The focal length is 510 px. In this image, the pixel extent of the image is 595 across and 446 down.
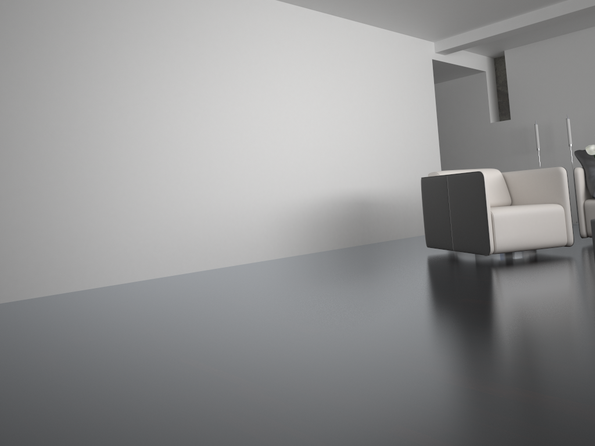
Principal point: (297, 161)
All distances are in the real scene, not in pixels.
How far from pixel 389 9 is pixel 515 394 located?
4.72 m

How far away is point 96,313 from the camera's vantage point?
8.99 feet

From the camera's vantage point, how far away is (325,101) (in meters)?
5.35

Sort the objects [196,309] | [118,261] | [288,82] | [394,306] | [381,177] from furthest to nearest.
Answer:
[381,177] > [288,82] > [118,261] > [196,309] > [394,306]

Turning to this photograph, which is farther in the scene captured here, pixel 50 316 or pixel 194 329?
pixel 50 316

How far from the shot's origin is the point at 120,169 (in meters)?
3.84

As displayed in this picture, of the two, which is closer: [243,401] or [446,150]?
[243,401]

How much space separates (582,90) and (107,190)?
19.7 ft

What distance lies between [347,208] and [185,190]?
1920 millimetres

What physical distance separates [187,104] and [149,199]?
0.86m

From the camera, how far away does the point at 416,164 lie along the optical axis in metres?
6.30

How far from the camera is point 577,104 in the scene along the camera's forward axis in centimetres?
671

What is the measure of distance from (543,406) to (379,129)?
4.75 meters

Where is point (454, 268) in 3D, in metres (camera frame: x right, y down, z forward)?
(1.08, 0.73, 3.52)

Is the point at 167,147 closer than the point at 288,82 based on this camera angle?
Yes

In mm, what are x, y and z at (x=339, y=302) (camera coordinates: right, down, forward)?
(216, 722, 2626)

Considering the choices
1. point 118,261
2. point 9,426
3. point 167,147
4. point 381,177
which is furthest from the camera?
point 381,177

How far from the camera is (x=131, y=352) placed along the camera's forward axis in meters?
1.95

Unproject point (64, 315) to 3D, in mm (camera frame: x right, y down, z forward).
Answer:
(-1249, 824, 2746)

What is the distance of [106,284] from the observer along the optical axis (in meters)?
3.69

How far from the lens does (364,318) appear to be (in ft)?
7.39

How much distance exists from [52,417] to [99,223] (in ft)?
8.07

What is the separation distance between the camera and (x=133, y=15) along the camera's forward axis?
403 cm
